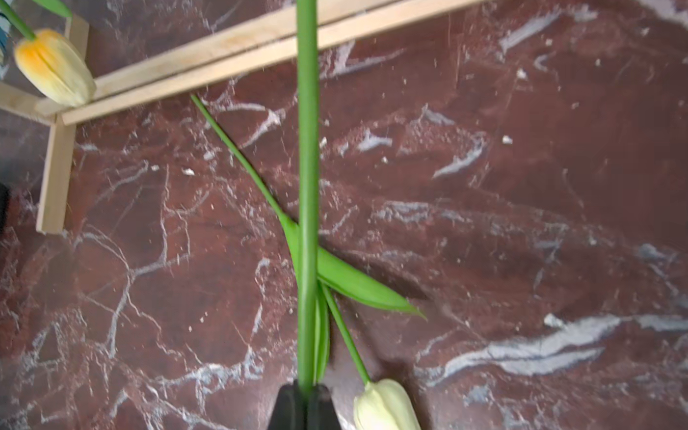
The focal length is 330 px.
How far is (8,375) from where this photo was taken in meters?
0.364

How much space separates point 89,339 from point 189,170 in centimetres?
20.6

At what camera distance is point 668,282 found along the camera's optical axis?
188 mm

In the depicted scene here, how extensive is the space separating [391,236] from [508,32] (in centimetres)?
14.5

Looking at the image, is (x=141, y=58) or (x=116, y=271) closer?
(x=116, y=271)

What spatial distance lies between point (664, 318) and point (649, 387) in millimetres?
32

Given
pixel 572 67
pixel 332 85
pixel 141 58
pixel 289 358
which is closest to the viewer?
pixel 572 67

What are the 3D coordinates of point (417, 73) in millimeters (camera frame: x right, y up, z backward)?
(51, 95, -248)

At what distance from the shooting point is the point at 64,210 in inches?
14.54

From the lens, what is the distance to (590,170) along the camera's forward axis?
8.11 inches

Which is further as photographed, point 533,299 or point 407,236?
point 407,236

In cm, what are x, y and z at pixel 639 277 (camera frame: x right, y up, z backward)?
(14.9, -3.0, -19.2)

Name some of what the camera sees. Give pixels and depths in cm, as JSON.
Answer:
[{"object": "cream-white tulip", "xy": [390, 427], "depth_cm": 18.8}]

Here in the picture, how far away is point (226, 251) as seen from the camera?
280 mm

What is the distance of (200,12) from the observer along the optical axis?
0.338 m

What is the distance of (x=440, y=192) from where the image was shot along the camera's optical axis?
230 millimetres

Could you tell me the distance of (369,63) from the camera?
0.261m

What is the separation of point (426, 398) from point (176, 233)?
24.7 cm
